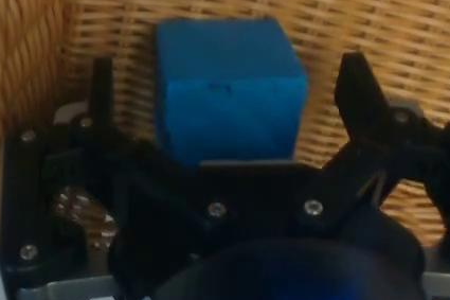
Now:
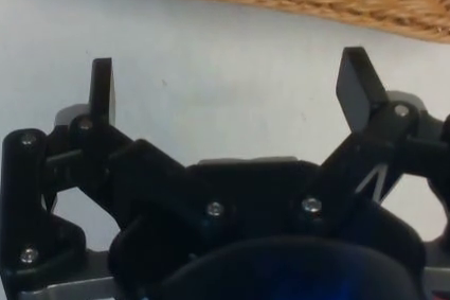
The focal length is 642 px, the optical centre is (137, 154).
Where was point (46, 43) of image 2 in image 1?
hidden
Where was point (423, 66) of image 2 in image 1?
out of view
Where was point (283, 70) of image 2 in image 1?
hidden
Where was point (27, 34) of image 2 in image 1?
hidden
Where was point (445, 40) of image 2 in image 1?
out of view
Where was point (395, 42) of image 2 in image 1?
out of view
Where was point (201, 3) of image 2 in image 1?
hidden
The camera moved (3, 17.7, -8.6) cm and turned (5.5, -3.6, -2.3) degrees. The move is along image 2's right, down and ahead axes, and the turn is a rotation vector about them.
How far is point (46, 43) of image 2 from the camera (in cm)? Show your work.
Match in image 1: hidden, so can't triangulate
Estimated depth ≈ 44.6 cm
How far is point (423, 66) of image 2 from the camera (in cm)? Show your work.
Match in image 1: out of view, so can't triangulate
Estimated depth ≈ 44.4 cm
